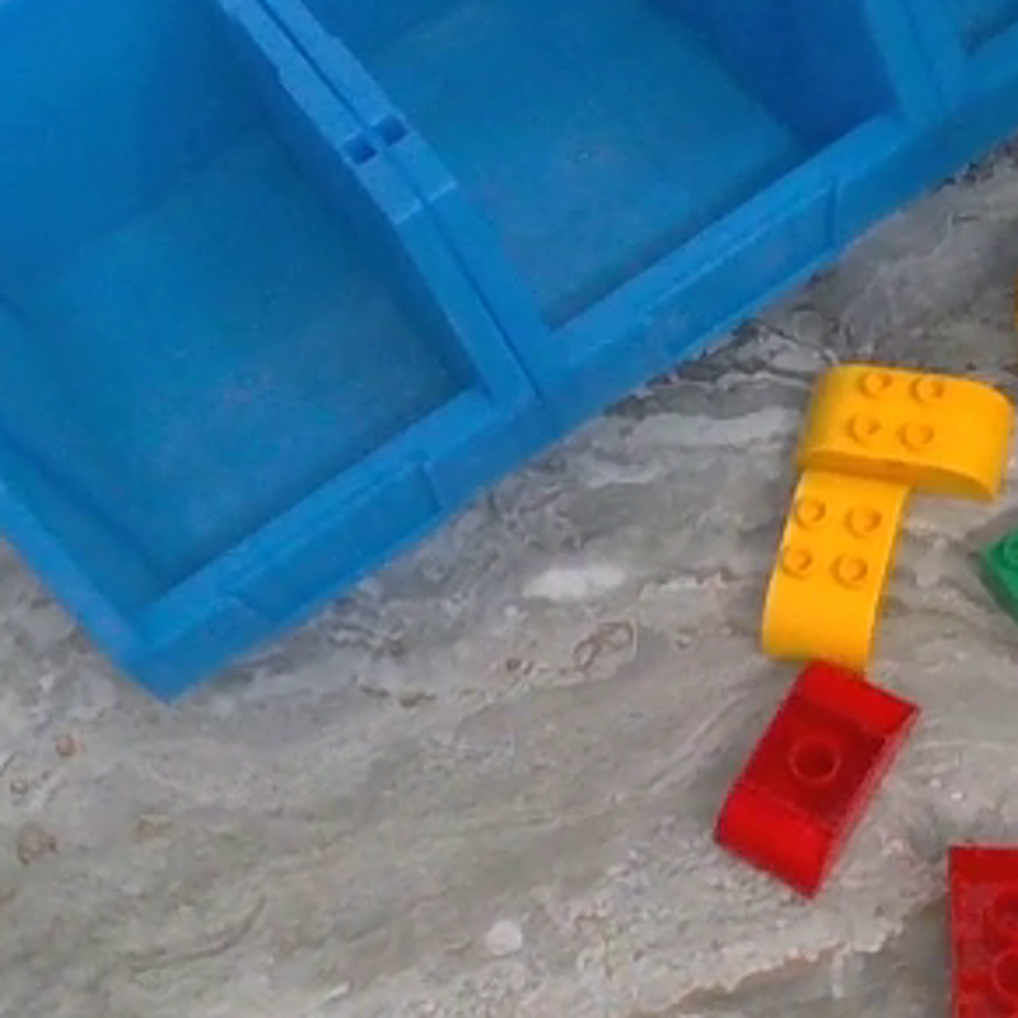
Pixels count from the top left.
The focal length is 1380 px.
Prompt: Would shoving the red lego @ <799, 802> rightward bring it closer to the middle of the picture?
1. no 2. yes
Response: 1

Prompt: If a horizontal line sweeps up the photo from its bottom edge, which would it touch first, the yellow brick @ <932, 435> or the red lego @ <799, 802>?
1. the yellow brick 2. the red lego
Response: 2

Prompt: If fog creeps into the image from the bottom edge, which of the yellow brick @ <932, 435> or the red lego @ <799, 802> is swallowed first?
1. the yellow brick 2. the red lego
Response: 2

